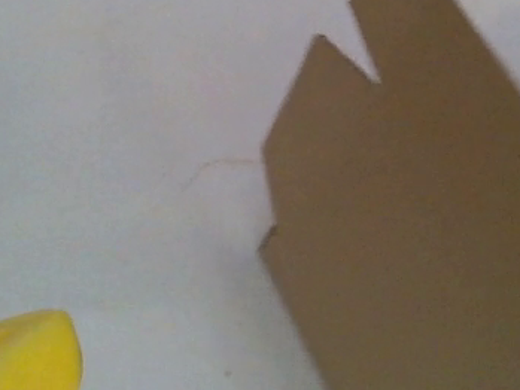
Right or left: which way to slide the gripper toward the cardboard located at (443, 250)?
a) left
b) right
b) right
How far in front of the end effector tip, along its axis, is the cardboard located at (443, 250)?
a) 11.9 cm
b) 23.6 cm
a) 11.9 cm
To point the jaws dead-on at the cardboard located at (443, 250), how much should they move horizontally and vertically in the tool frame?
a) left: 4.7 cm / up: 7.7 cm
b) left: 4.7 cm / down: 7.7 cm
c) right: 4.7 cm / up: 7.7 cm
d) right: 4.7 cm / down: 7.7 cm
d) right: 4.7 cm / down: 7.7 cm
